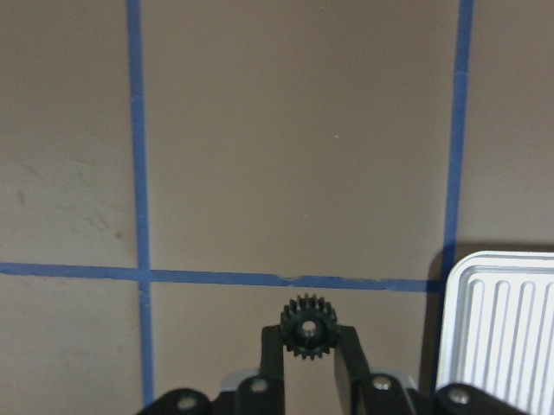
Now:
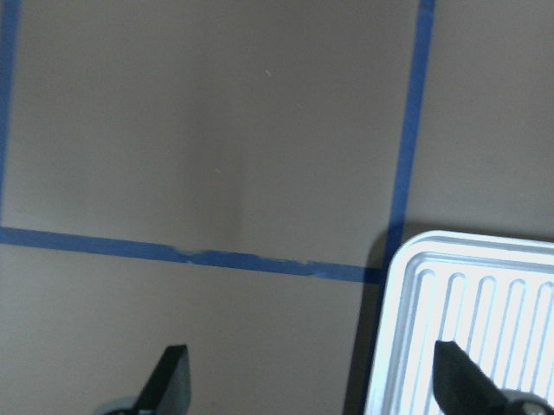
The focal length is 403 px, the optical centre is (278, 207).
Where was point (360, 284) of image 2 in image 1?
[424, 293]
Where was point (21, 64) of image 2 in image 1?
[156, 150]
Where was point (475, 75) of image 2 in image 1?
[509, 122]
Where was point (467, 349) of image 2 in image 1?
[514, 338]
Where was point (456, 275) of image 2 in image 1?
[501, 282]
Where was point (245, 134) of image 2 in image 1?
[326, 186]
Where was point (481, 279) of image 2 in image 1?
[522, 284]
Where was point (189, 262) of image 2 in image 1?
[290, 285]
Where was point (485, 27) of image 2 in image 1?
[515, 82]
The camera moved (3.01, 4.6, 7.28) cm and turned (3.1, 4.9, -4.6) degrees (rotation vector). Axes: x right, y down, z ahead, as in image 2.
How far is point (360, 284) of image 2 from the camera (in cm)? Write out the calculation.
Same point in image 1: (424, 293)
Lens distortion: small
Corrected for the turn = (424, 293) rotated by (-3.1, -4.9, 4.6) degrees = (380, 324)
Parallax in y = 324 - 284 = 40 px
Pixels from centre = 324 - 207 = 117 px
Depth = (focal length * move down - pixels from centre * move ahead) / parallax = (403 * 4.6 - 117 * 7.28) / 40 = (1853.8 - 851.76) / 40 = 1002.04 / 40 = 25.1 cm
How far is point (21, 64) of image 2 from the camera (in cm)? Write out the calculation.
Same point in image 1: (156, 150)
Lens distortion: small
Corrected for the turn = (156, 150) rotated by (-3.1, -4.9, 4.6) degrees = (123, 160)
Parallax in x = 123 - 21 = 102 px
Pixels from centre = 123 - 278 = -155 px
Depth = (focal length * move right - pixels from centre * move ahead) / parallax = (403 * 3.01 - (-155) * 7.28) / 102 = (1213.03 - (-1128.4)) / 102 = 2341.43 / 102 = 23.0 cm
